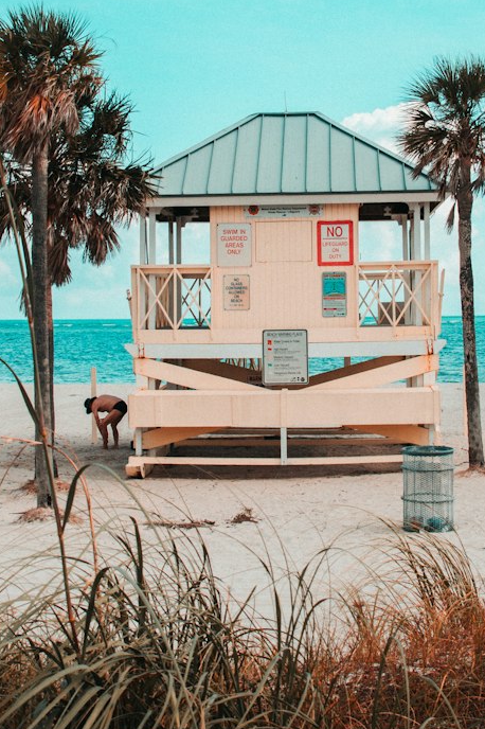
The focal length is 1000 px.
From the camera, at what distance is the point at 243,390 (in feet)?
61.8

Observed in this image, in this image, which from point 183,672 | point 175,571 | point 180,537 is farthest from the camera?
point 180,537

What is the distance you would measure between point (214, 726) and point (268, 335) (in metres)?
15.4

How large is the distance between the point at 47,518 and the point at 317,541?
15.2 ft

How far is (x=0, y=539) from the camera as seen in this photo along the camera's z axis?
1291 cm

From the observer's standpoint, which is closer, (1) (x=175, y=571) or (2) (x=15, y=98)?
(1) (x=175, y=571)

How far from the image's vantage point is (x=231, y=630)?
12.1 ft

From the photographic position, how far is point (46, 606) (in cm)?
352

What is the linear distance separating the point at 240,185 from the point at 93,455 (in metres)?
7.02

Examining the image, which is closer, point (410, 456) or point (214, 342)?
point (410, 456)

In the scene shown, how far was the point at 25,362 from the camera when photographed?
71.0 meters

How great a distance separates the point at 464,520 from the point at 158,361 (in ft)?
24.2

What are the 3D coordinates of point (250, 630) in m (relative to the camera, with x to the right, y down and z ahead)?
(0.03, 0.98, 3.84)

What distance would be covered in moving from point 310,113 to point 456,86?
308 centimetres

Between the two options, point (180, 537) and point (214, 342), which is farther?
point (214, 342)

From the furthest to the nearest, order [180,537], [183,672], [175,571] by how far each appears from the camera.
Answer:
[180,537] → [175,571] → [183,672]

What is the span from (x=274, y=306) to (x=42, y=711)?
16.6 meters

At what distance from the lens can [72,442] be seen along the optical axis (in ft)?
84.8

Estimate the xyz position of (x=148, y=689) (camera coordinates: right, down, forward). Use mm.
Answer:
(-295, 1025, 3337)

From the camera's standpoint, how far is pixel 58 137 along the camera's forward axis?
18346 millimetres

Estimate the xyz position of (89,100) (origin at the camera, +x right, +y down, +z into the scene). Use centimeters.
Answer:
(-268, -464, 1734)

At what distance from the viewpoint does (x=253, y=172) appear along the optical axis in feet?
63.4

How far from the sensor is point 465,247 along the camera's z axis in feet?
66.7
